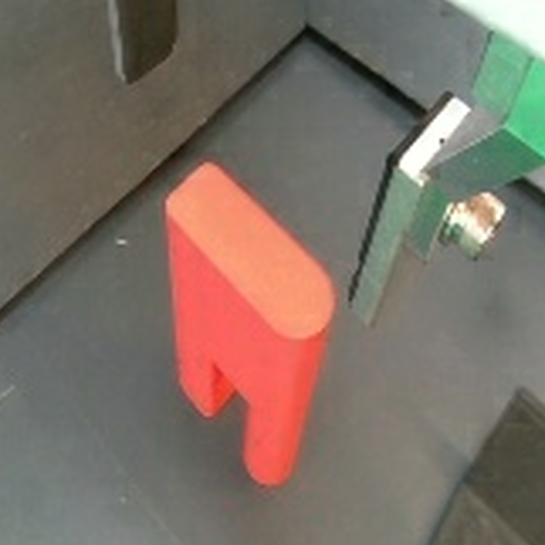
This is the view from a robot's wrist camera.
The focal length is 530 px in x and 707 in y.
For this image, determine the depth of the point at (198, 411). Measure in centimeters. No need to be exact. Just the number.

26

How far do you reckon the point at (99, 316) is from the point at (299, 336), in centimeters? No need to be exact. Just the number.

15

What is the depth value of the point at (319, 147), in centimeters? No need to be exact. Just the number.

34

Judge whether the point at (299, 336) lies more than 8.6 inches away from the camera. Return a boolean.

False

